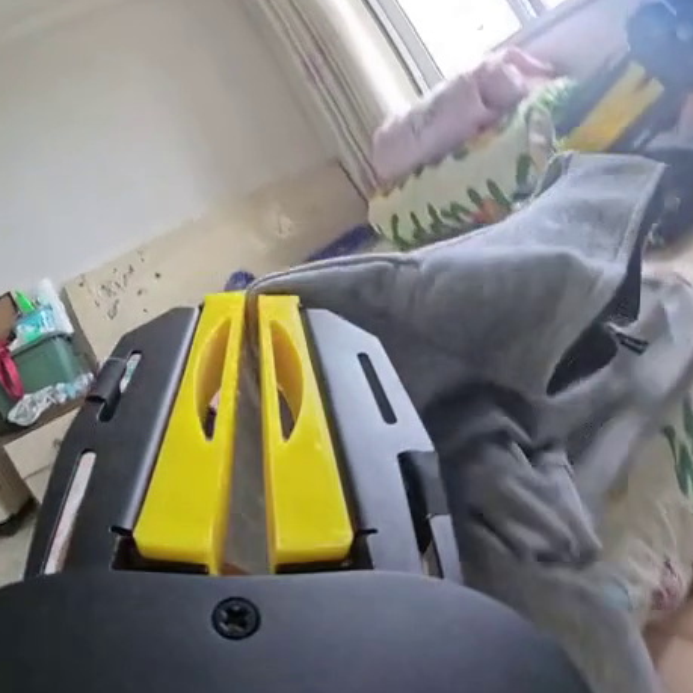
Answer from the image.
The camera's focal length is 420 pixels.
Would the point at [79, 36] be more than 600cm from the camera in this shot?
nope

